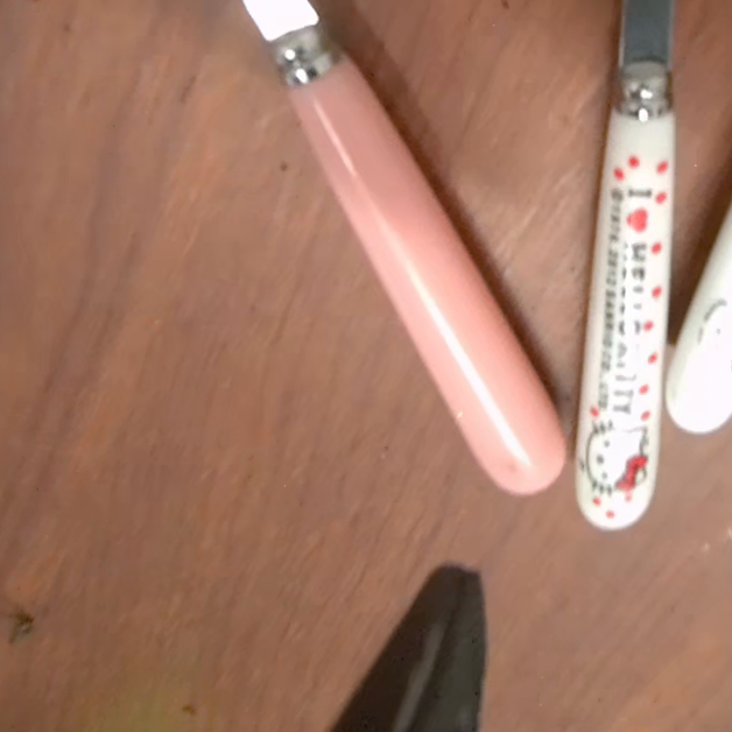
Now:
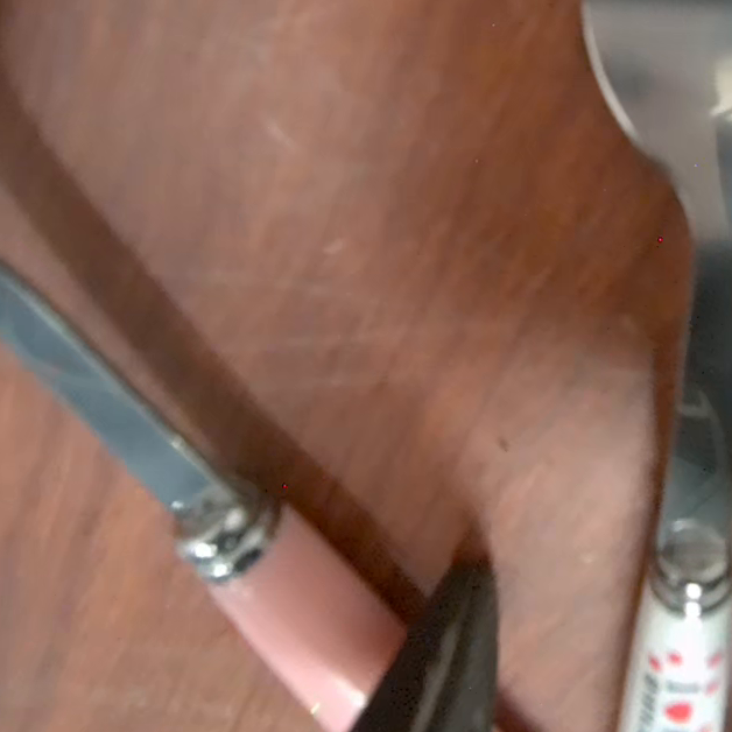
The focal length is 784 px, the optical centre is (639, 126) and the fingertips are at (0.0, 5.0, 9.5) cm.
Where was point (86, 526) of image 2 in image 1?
[184, 92]
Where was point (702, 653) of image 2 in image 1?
[653, 159]
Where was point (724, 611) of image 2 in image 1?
[668, 120]
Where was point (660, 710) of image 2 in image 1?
[624, 220]
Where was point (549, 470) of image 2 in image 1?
[538, 31]
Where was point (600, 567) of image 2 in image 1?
[575, 135]
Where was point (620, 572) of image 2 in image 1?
[590, 131]
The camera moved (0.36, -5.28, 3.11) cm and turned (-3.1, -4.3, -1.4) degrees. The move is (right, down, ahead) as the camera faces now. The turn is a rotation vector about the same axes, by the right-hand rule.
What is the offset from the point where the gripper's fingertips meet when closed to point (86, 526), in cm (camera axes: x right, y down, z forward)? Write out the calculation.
Match in image 1: (184, 92)
Lens distortion: small
Corrected for the turn = (184, 92) rotated by (3.1, 4.3, 1.4) degrees = (259, 41)
Parallax in y = 41 - 526 = -485 px
Pixels from centre = 41 - 126 = -85 px
Depth = (focal length * move down - pixels from centre * move ahead) / parallax = (784 * (-5.28) - (-85) * 3.11) / (-485) = (-4139.52 - (-264.35)) / (-485) = -3875.17 / (-485) = 8.0 cm
Right of the camera ≈ -5.6 cm
Down from the camera ≈ 3.8 cm
From the fingertips = (right, down, depth) - fingertips = (-5.6, 3.8, 8.0) - (0.0, 5.0, 9.5) = (-5.6, -1.2, -1.5) cm
Between the fingers? no
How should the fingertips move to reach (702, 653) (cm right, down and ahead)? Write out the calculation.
Match in image 1: (653, 159)
Lens distortion: small
Corrected for the turn = (653, 159) rotated by (3.1, 4.3, 1.4) degrees = (712, 118)
Parallax in y = 118 - 653 = -535 px
Pixels from centre = 118 - 126 = -8 px
Depth = (focal length * move down - pixels from centre * move ahead) / parallax = (784 * (-5.28) - (-8) * 3.11) / (-535) = (-4139.52 - (-24.88)) / (-535) = -4114.64 / (-535) = 7.7 cm
Right of the camera ≈ 0.6 cm
Down from the camera ≈ 4.8 cm
From the fingertips = (right, down, depth) - fingertips = (0.6, 4.8, 7.7) - (0.0, 5.0, 9.5) = (0.6, -0.2, -1.8) cm
Between the fingers? yes
